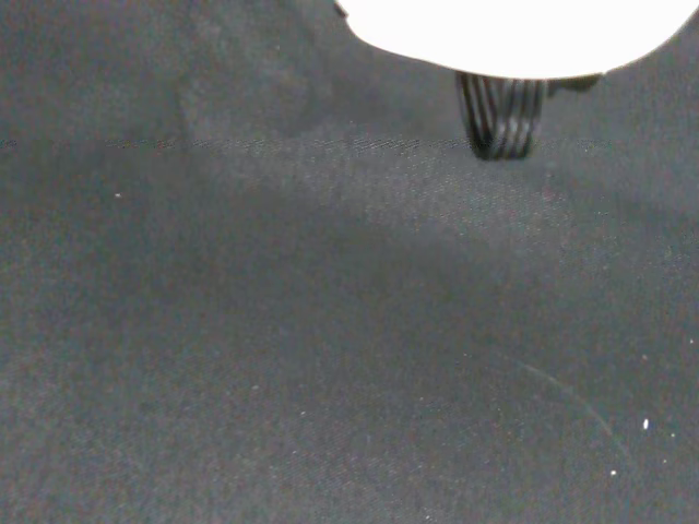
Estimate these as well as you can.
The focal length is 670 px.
From the lens, the point at (x=285, y=289) is about 188 millimetres away.
The point at (x=362, y=322) sits 193 millimetres from the camera.
Between the point at (x=416, y=466) and the point at (x=362, y=322), the distance is 45 millimetres.
Measured from the camera, the point at (x=303, y=448) is 185 millimetres away.
Relative to the camera, the point at (x=416, y=466) sits at a depth of 194 millimetres.
The camera's distance to the point at (x=561, y=258) comes out to 215 millimetres.
The point at (x=297, y=246) is at a depth of 190 millimetres.
